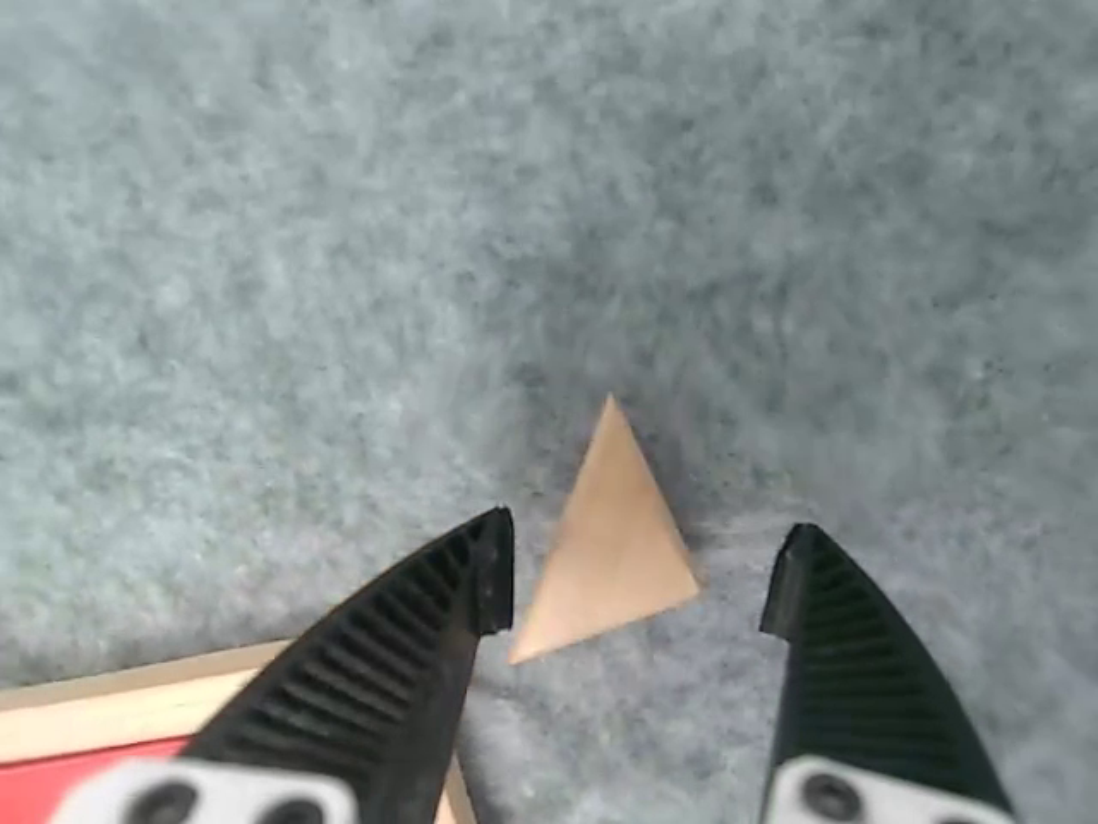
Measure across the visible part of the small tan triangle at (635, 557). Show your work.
Real size ≈ 2.3 cm
Edge pixels: (558, 529), (695, 580)
Size in pixels = √((695 - 558)² + (580 - 529)²) = 146 px
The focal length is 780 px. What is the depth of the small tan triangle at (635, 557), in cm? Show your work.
Distance = focal length × real size / size in pixels = 780 × 2.3 / 146 = 12.3 cm
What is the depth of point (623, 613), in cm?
12.5
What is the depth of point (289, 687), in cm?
8.6
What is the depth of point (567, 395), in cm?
12.5
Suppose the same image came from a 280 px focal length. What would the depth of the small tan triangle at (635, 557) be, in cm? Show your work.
Distance = focal length × real size / size in pixels = 280 × 2.3 / 146 = 4.4 cm
